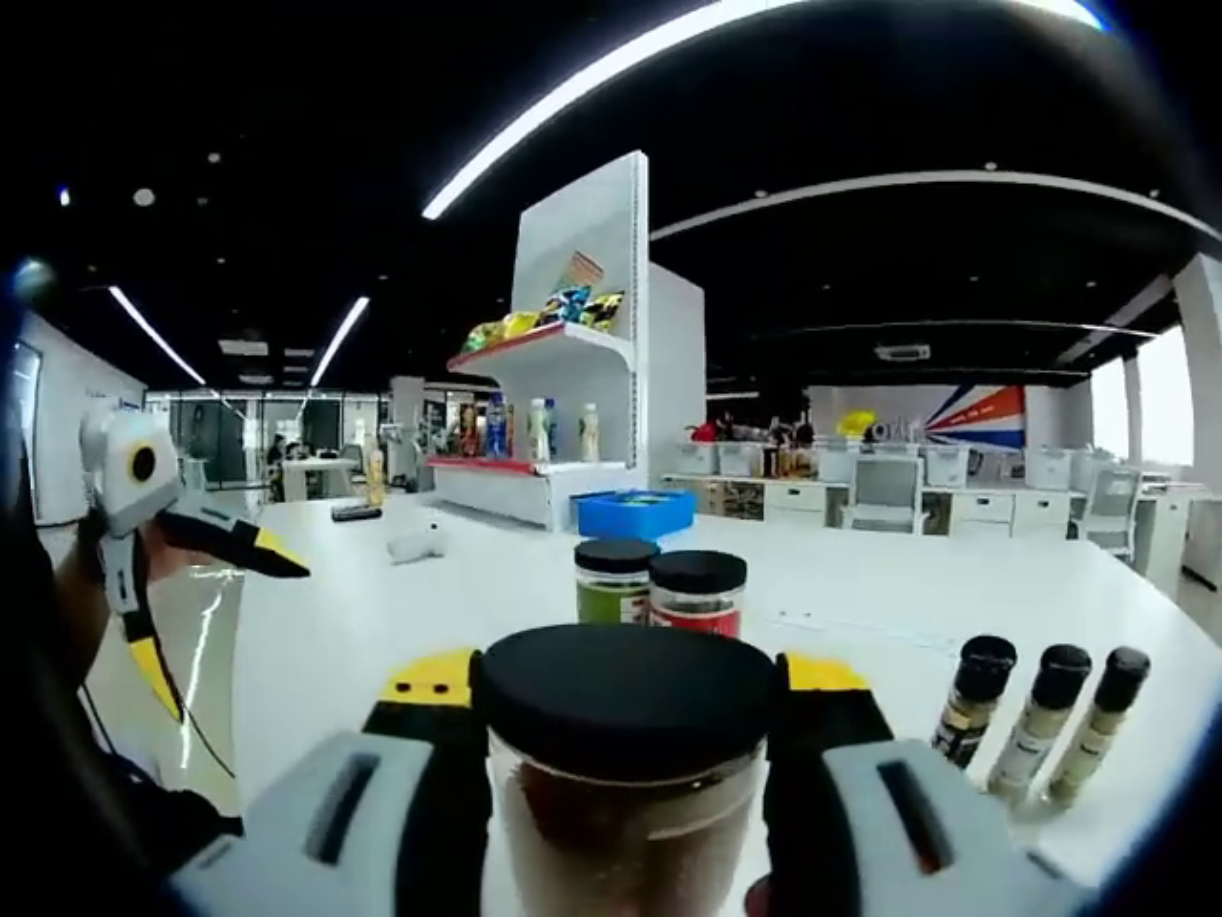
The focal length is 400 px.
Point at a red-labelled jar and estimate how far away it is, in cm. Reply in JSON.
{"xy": [697, 587], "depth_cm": 30.0}
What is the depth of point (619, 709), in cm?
7.4
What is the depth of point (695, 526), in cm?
108.2
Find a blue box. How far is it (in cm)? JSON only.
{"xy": [617, 514], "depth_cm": 90.8}
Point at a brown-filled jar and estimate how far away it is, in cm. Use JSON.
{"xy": [625, 726], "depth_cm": 6.8}
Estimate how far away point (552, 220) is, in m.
1.488
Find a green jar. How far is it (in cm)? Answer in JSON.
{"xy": [613, 564], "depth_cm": 35.3}
